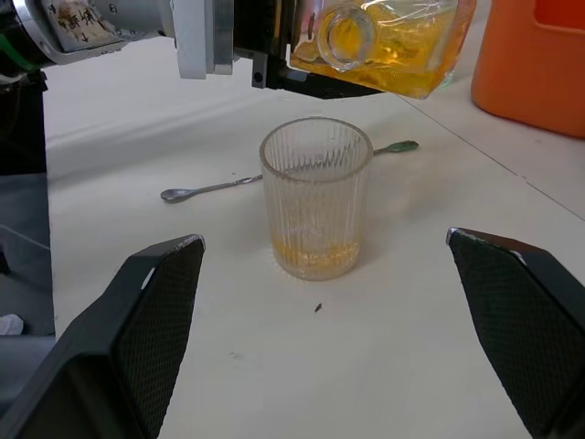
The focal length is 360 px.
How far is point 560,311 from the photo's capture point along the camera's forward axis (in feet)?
0.205

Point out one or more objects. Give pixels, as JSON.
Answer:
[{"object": "square bottle", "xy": [385, 36]}, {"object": "glass", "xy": [316, 198]}]

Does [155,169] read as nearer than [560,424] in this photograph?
No

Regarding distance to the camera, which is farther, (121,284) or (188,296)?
(188,296)

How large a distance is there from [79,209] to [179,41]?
0.669ft

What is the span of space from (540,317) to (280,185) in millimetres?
152

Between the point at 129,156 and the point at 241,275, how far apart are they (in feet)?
0.658

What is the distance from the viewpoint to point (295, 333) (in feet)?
0.771

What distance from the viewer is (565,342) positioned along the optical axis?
61 mm

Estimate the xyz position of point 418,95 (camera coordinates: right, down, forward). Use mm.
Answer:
(69, -66, 194)

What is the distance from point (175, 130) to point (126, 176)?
8.4 cm

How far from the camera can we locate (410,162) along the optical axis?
1.152 feet

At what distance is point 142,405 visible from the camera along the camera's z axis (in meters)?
0.064

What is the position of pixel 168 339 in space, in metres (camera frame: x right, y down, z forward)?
(-0.026, 0.026, 0.076)

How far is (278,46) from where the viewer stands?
0.204 meters

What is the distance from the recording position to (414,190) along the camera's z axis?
1.063 ft

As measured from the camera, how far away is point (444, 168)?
1.128ft

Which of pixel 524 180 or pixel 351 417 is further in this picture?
pixel 524 180
